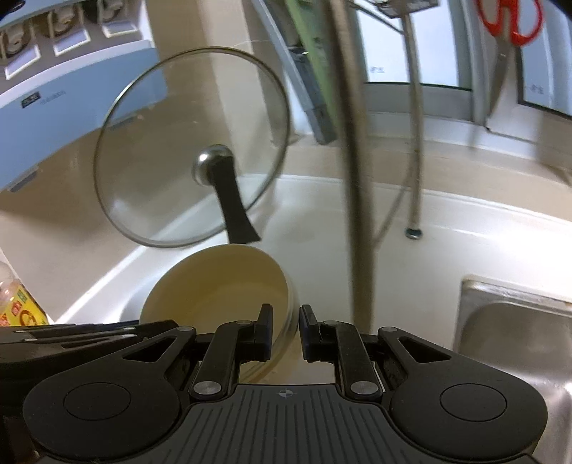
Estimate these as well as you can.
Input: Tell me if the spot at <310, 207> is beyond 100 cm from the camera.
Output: Nope.
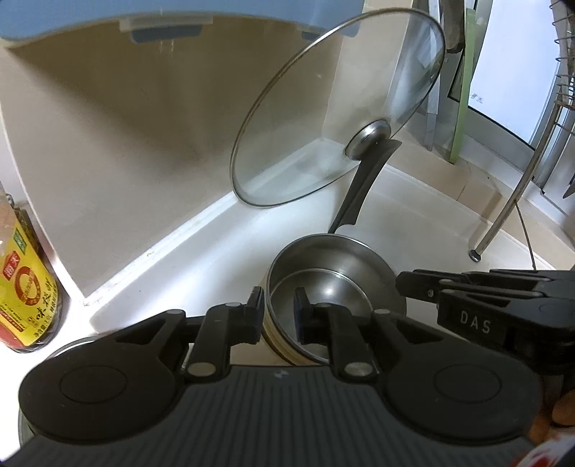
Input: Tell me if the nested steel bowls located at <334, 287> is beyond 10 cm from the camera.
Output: Yep.
